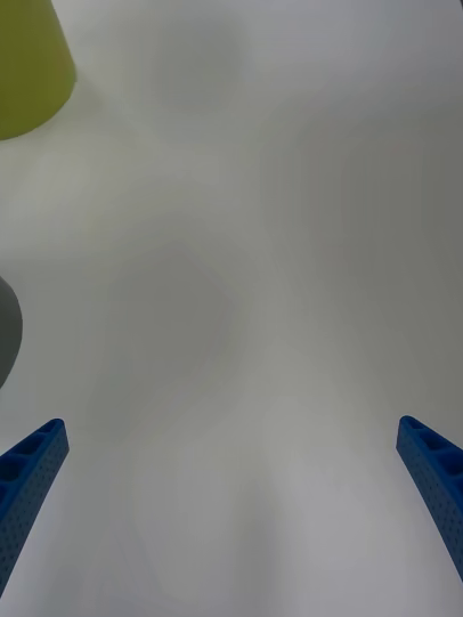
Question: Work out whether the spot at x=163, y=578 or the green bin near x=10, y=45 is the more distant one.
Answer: The green bin near x=10, y=45.

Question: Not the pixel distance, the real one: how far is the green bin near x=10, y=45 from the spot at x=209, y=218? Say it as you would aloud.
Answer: Twenty-four centimetres.

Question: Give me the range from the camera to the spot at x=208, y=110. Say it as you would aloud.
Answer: Forty-six centimetres.

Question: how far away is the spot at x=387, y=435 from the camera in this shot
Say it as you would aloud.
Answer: Thirty-two centimetres.

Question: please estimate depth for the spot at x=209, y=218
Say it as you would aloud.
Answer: Forty-one centimetres.

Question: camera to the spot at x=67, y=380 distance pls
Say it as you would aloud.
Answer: Thirty-six centimetres.

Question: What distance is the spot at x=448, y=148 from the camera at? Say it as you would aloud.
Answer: Forty-one centimetres.

